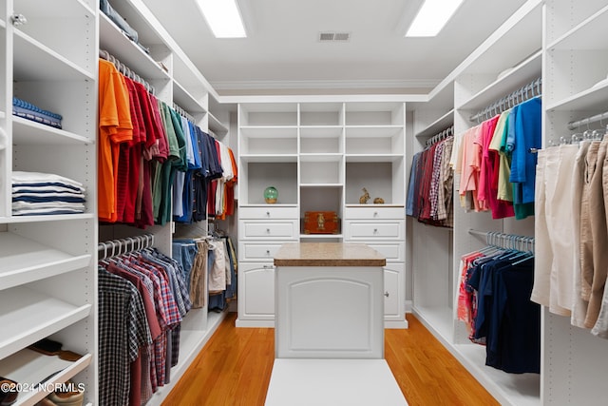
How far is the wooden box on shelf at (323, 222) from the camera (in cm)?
363.5
